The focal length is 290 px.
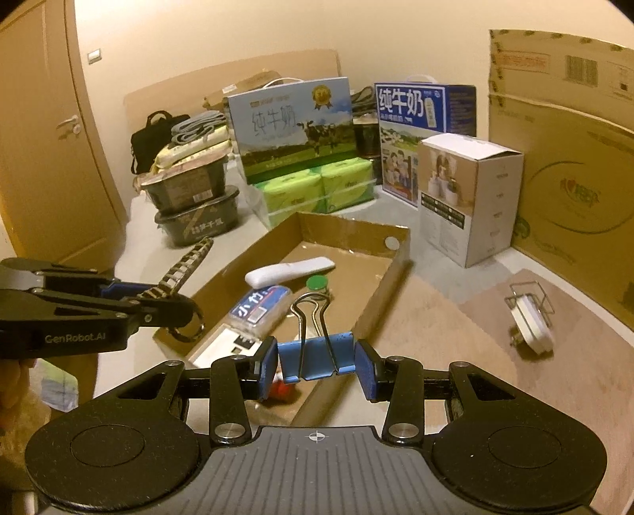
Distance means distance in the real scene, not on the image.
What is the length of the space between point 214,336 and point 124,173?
1504mm

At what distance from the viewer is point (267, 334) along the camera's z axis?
37.3 cm

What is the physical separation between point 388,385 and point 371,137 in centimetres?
69.0

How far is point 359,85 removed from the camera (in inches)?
59.07

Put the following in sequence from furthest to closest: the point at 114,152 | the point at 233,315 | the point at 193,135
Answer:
the point at 114,152, the point at 193,135, the point at 233,315

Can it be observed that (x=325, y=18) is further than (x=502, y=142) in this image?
Yes

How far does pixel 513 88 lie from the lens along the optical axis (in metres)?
0.317

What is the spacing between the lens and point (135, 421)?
0.053m

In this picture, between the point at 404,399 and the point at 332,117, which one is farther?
the point at 332,117

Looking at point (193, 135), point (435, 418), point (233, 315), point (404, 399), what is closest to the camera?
point (404, 399)

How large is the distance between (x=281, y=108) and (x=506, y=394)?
60.7 centimetres

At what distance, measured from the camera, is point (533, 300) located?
1.134ft

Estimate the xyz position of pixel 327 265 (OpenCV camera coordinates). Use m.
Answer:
(0.018, -0.013, 0.460)

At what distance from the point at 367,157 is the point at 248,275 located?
1.513 ft

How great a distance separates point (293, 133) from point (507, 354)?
1.813 ft

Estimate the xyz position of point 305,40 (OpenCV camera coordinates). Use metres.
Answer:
(-0.064, -1.436, 1.408)

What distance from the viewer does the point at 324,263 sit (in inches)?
18.25

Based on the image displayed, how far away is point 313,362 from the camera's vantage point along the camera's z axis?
0.438 ft

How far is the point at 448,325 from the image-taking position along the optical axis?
1.136 ft

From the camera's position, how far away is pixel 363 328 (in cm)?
31.8

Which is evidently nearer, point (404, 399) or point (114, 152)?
point (404, 399)

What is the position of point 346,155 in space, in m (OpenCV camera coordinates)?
(0.071, -0.271, 0.642)

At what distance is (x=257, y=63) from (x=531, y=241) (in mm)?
1638
